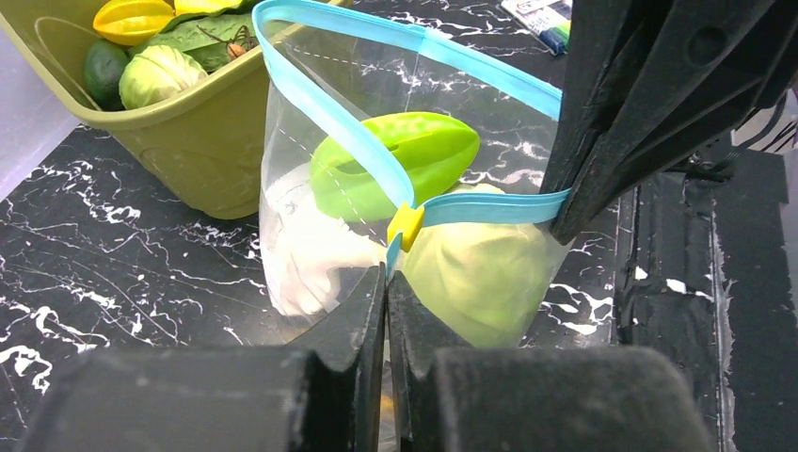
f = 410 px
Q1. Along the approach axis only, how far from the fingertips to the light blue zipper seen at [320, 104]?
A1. 0.060 meters

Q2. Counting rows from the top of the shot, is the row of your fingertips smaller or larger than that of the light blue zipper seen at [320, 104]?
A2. Larger

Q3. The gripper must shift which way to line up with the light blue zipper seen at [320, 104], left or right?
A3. Left

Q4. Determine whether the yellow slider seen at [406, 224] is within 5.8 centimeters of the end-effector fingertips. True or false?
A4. True

